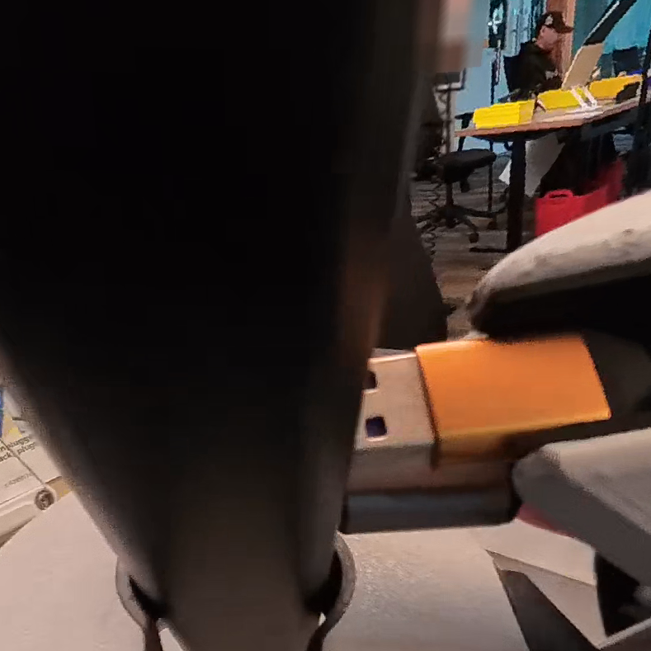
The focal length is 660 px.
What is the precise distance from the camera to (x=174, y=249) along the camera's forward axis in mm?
41

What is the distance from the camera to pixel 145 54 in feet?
0.114

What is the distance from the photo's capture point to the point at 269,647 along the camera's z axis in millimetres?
94

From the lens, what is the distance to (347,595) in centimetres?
8.4

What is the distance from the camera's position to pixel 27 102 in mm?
35

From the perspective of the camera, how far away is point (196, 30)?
3.5cm

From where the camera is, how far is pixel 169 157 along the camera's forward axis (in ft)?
0.123
